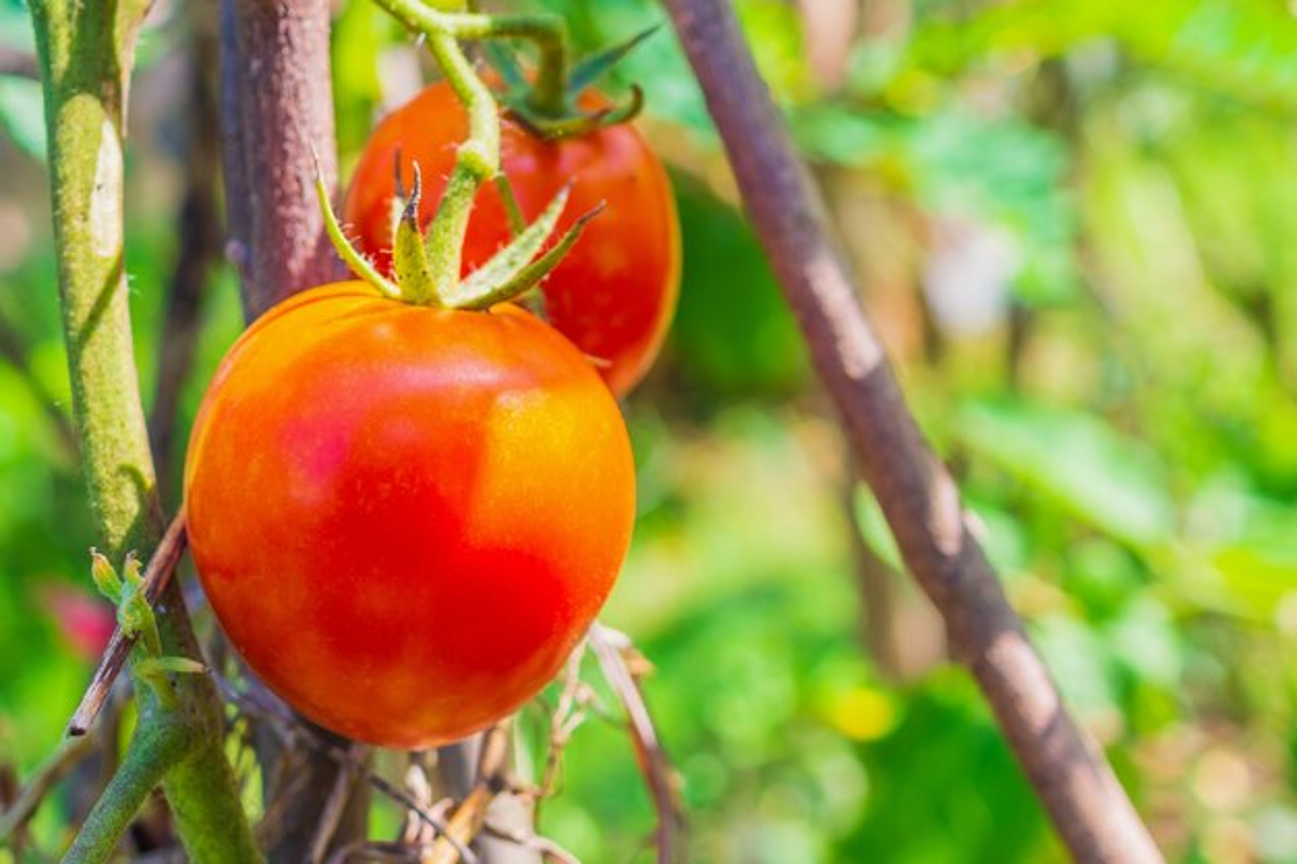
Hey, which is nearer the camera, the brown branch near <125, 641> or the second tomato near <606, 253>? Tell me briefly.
Going with the brown branch.
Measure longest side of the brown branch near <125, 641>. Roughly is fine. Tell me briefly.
I'd guess 4 centimetres.
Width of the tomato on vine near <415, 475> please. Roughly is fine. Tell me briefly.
Something like 7 centimetres.
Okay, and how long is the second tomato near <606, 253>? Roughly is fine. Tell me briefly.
Best guess, 6 centimetres.
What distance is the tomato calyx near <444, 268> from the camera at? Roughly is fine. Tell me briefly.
Looks like 37 centimetres.
